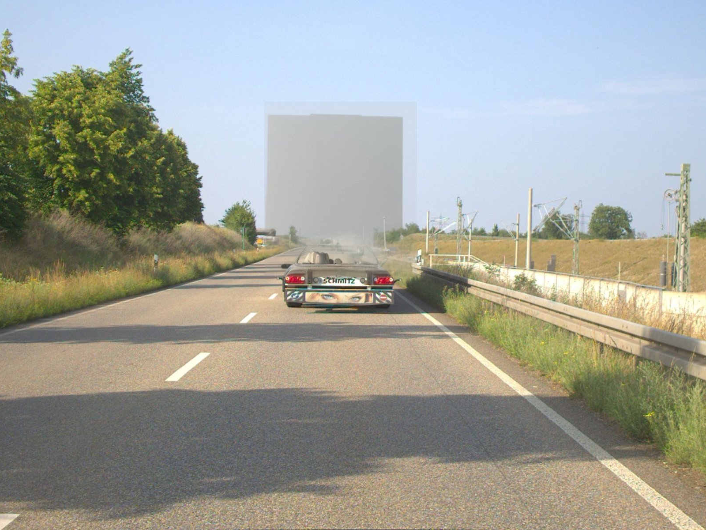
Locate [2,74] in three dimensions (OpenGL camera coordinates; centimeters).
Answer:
(-1114, 602, -4813)

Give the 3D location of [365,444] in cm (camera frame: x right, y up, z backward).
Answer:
(9, -135, -1148)

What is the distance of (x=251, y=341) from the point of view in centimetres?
2295

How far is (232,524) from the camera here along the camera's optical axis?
8.13m

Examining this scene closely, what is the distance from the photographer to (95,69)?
62.5 meters

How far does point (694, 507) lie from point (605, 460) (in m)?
1.90

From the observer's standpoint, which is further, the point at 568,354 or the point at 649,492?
the point at 568,354

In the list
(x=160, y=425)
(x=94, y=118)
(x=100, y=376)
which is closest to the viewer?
(x=160, y=425)

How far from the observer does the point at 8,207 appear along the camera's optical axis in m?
47.5

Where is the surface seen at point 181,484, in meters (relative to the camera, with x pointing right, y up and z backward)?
(-1.08, -1.38, -9.55)

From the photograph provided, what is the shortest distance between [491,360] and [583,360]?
3786 mm

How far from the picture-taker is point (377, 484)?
9.63 metres

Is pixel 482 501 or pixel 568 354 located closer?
pixel 482 501

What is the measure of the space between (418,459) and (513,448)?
104cm

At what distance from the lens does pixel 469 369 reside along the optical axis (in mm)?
18633

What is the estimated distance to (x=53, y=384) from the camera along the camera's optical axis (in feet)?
52.1

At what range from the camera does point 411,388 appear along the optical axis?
626 inches

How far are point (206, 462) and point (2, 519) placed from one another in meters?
2.37

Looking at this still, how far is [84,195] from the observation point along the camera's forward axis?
2422 inches

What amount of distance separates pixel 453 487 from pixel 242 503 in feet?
4.70

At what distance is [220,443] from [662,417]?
328 cm

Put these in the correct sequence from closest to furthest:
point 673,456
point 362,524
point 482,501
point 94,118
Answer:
point 362,524 < point 482,501 < point 673,456 < point 94,118

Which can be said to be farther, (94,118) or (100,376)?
(94,118)
